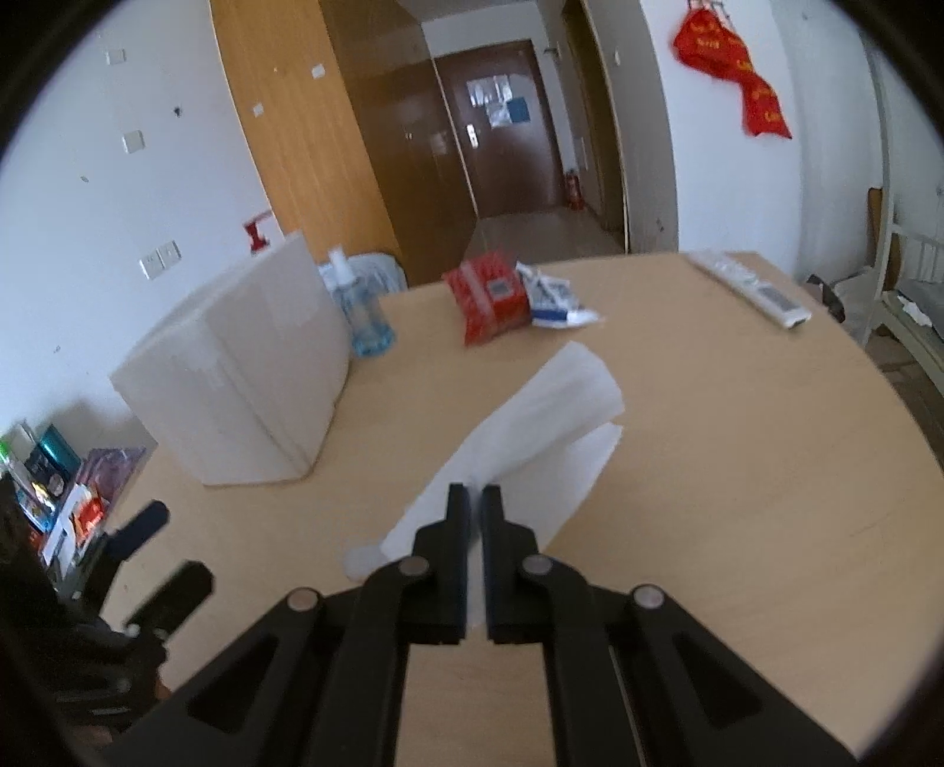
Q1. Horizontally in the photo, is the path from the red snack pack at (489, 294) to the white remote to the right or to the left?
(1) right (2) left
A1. 1

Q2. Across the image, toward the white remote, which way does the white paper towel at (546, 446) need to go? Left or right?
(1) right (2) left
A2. 1

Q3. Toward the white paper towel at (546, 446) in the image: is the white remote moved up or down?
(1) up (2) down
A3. 2

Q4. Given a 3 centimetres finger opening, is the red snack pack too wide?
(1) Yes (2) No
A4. 1

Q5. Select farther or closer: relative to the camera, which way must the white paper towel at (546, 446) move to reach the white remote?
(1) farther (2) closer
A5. 1

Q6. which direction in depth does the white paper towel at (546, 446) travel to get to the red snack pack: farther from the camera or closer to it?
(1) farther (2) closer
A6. 1

